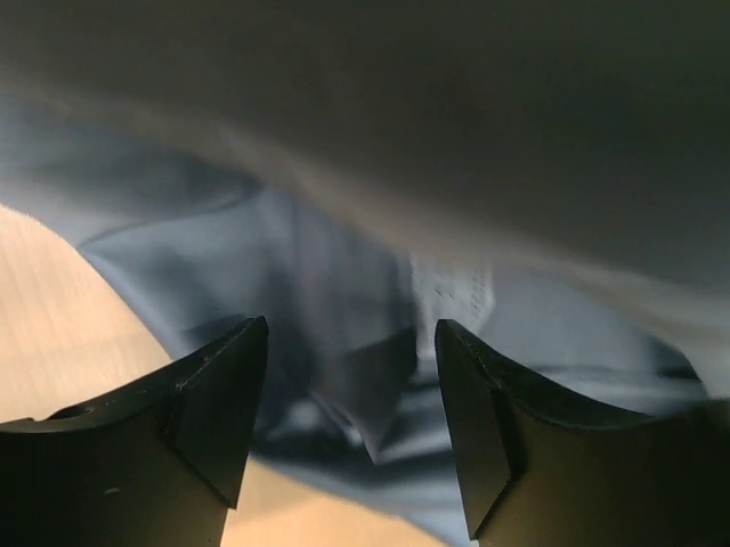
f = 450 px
Check: pixel [282, 419] nearer than 0.1 m to camera? Return a boolean. Answer: False
Determine the distance from the pillowcase located at [285, 261] to pixel [683, 367]. Answer: 0.182 m
How much extra depth does pixel [340, 474] have over pixel [136, 251]? Answer: 0.028 m
What is the distance between the camera and the pillowcase located at [285, 261]? Answer: 0.154 m
How far is pixel [293, 372] from where the picture was taken? Answer: 0.162 m
